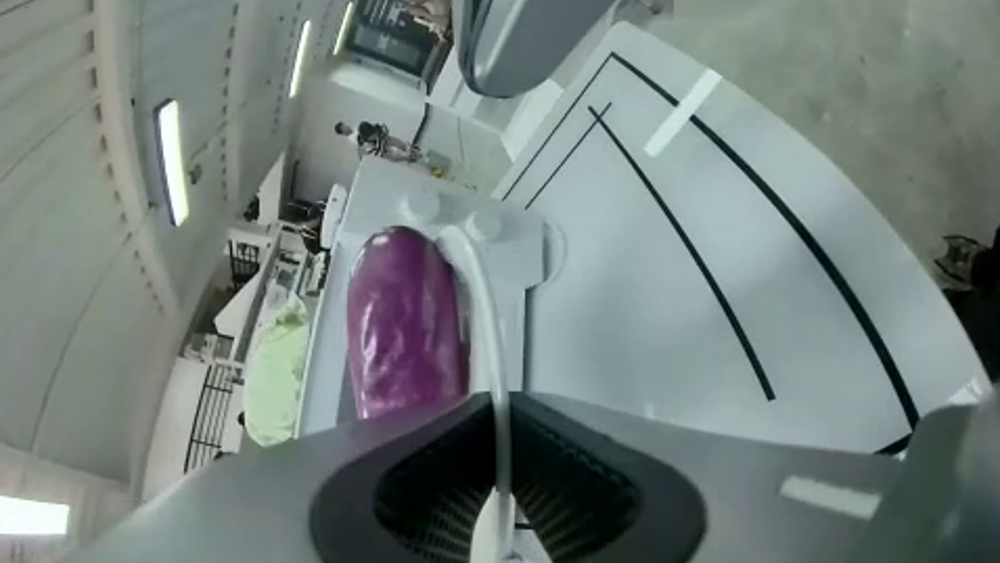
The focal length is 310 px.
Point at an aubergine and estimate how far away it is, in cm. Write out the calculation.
Position in the image: (400, 323)
Opposite edges: (347, 328), (459, 310)
Size in the image = √((459 - 347)² + (328 - 310)²) = 113 px
Physical size ≈ 4.6 cm
Depth = focal length × physical size / size in the image = 310 × 4.6 / 113 = 12.6 cm
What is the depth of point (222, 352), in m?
2.273
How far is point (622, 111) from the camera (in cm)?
35.1
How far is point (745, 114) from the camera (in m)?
0.212
